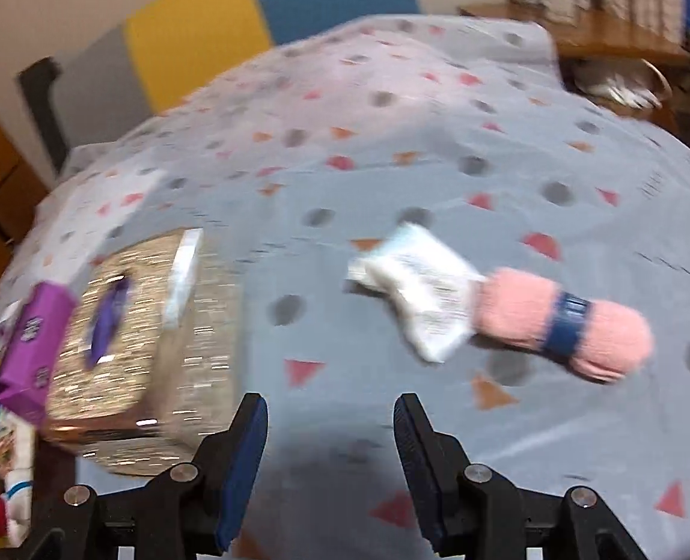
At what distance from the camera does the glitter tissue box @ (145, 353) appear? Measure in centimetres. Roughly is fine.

Around 19 centimetres

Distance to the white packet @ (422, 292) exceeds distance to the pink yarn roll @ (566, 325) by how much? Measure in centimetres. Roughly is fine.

Around 6 centimetres

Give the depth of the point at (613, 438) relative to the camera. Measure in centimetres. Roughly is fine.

Around 18 centimetres

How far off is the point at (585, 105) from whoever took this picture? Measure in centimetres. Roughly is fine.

Around 44 centimetres

